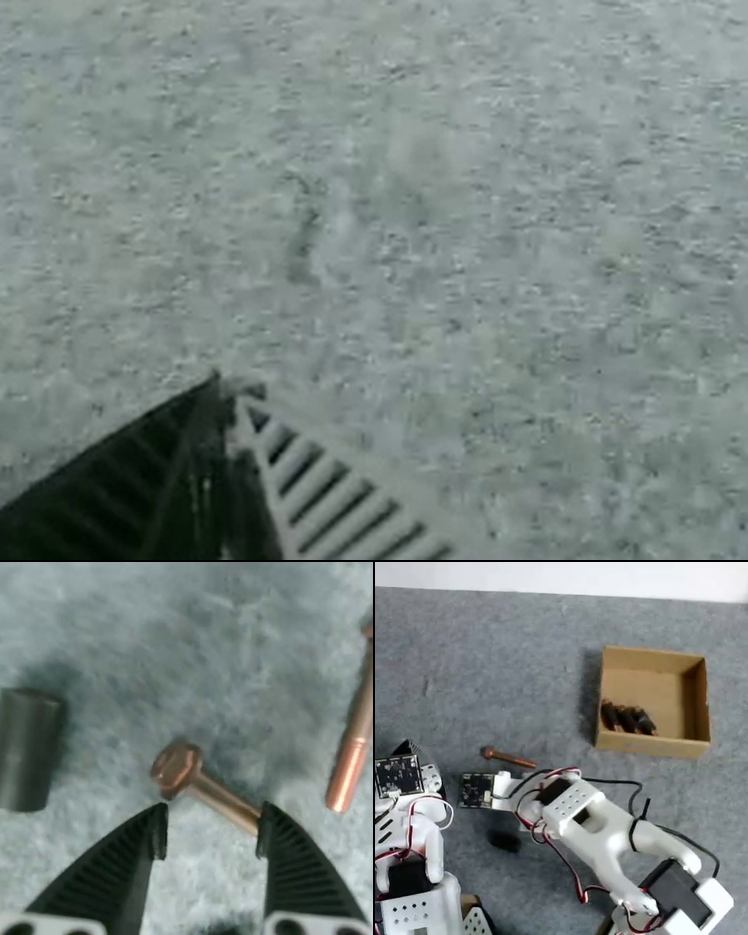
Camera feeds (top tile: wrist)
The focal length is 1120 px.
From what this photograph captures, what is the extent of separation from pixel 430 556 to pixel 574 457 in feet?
0.43

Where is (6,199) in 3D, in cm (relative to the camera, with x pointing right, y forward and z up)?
(-9.4, 28.2, 2.0)

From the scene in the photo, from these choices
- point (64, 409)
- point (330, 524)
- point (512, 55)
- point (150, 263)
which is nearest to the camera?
point (330, 524)

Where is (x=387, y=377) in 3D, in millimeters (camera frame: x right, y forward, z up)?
(3, 241, -21)

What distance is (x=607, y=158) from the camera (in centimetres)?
29.5

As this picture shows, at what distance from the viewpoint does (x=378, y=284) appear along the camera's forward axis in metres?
0.26

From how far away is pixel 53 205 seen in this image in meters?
0.28

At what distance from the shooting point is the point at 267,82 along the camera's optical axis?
12.53 inches

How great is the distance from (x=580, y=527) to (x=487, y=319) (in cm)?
5.4

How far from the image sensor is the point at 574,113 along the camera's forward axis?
309mm

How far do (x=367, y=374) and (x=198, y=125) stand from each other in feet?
0.33

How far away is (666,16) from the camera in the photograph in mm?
343

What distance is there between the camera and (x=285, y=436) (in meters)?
0.12

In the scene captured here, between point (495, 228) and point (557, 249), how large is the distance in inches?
0.63

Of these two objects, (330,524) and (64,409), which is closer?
(330,524)

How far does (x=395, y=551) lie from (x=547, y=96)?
0.23m

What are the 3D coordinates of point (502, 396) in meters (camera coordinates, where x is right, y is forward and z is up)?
(0.027, 0.238, -0.024)

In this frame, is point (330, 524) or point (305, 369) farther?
point (305, 369)

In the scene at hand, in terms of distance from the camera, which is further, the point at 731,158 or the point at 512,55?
the point at 512,55

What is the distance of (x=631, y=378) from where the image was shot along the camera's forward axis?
24.2 centimetres

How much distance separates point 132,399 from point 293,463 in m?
0.13

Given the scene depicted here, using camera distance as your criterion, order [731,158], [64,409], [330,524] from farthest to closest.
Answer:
[731,158] > [64,409] > [330,524]

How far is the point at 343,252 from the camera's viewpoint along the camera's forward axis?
268mm
